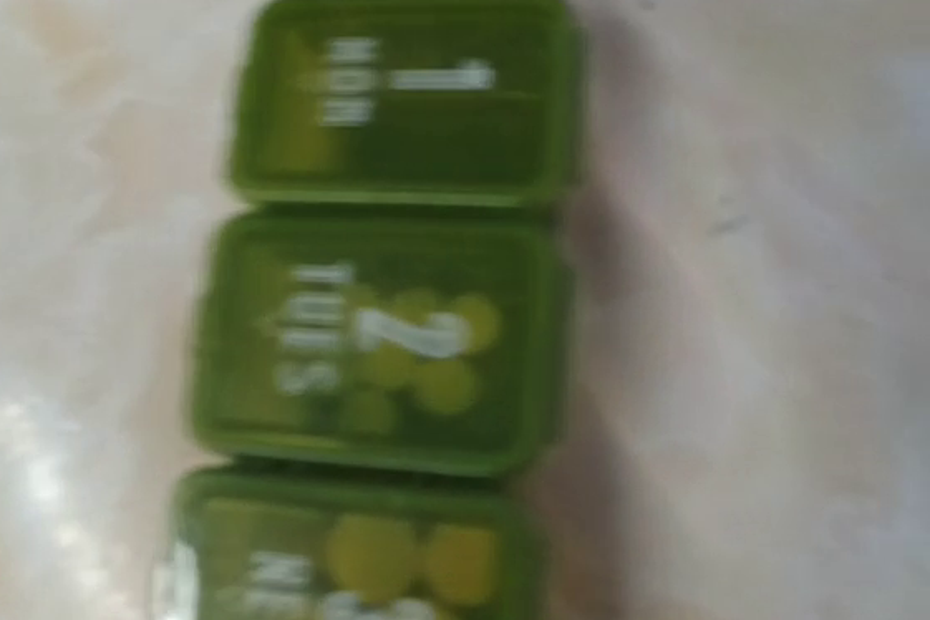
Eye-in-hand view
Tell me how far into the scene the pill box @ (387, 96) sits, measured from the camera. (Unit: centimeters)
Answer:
I'd estimate 9.4 centimeters.
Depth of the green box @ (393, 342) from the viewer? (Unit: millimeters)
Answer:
I'd say 89 millimeters.
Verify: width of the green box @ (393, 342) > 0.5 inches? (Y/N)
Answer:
Y.
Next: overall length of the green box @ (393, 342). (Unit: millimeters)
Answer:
Looks like 40 millimeters.
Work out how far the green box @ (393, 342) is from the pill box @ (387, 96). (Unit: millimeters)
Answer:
Close to 29 millimeters.
